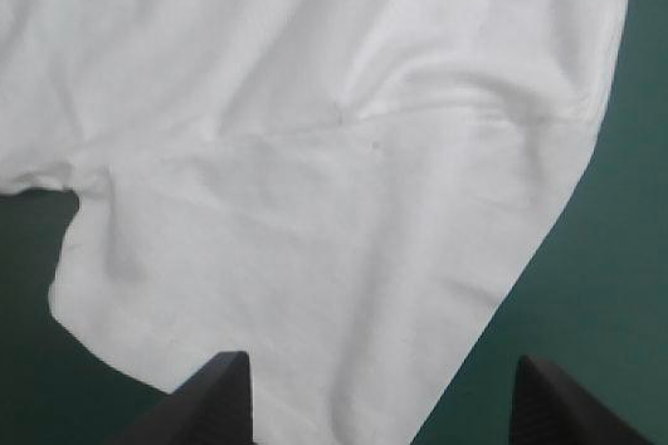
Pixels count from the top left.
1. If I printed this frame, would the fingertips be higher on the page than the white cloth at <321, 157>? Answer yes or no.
No.
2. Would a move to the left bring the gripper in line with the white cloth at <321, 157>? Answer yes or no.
Yes.
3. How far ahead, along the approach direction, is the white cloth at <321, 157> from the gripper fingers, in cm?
16.6
